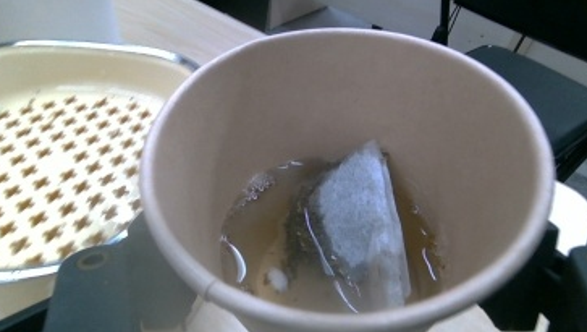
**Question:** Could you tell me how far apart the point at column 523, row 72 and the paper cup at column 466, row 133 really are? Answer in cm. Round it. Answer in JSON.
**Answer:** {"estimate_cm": 108}

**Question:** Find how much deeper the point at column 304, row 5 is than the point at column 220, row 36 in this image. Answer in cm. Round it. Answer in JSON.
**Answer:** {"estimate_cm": 150}

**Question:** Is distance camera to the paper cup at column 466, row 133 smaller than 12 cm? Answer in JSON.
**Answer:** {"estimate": true}

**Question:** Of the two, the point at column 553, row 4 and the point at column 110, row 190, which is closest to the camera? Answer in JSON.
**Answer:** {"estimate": "point at column 110, row 190"}

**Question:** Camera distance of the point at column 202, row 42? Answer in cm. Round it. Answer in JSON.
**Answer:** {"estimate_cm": 48}

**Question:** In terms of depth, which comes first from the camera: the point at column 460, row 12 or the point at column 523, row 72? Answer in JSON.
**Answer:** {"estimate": "point at column 523, row 72"}

